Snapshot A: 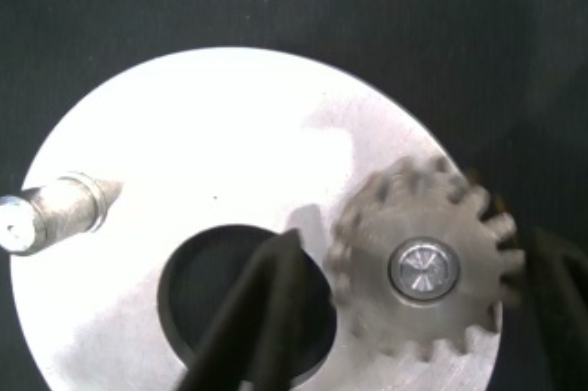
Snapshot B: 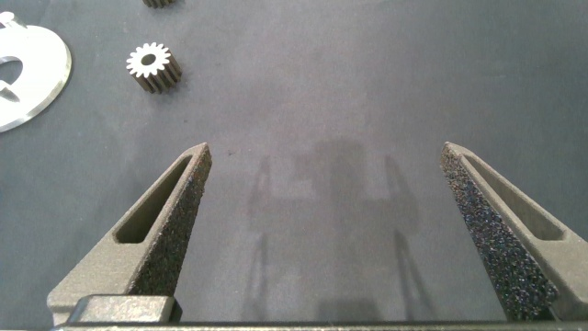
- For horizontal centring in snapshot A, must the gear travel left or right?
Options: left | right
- left
